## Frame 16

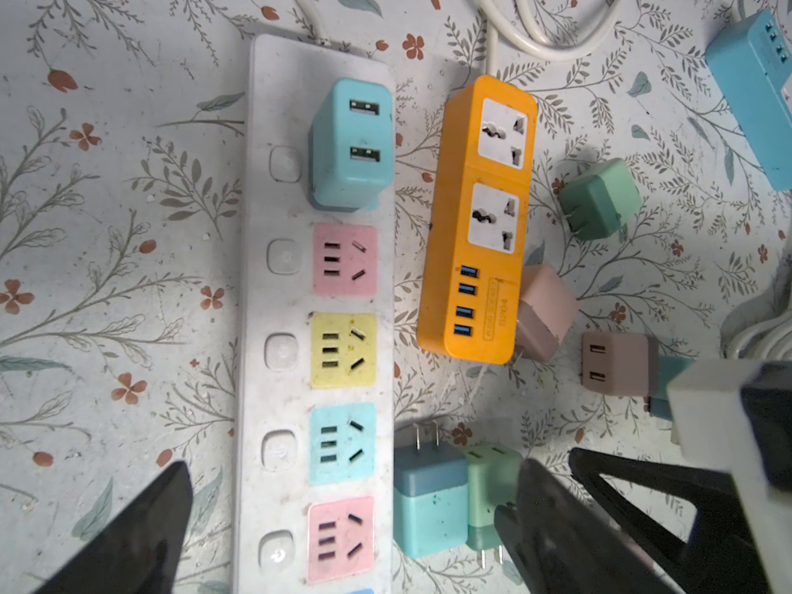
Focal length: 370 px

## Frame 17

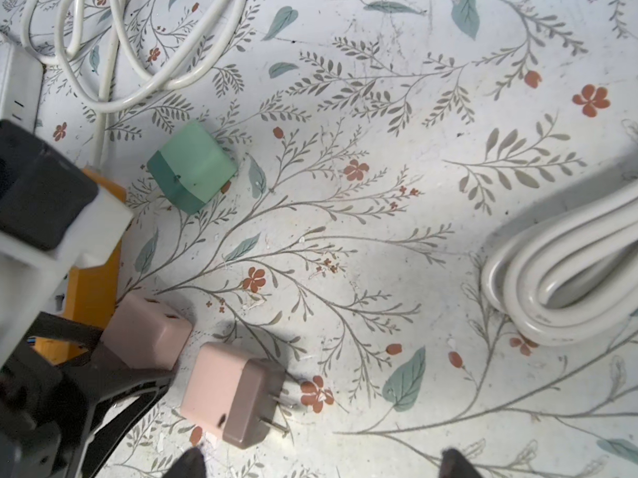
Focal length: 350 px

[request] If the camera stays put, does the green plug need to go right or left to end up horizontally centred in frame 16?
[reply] Left
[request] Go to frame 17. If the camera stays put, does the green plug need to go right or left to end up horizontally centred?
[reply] Right
